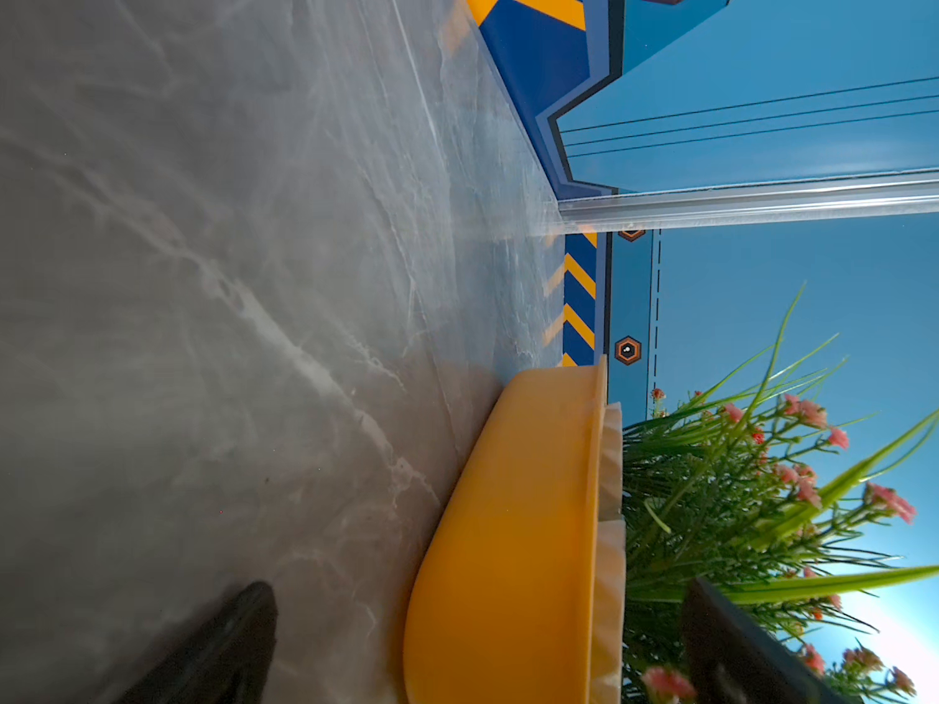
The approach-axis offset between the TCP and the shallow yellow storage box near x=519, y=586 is 4 cm.
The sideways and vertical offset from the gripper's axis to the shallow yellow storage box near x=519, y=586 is 1 cm to the right and 4 cm down.
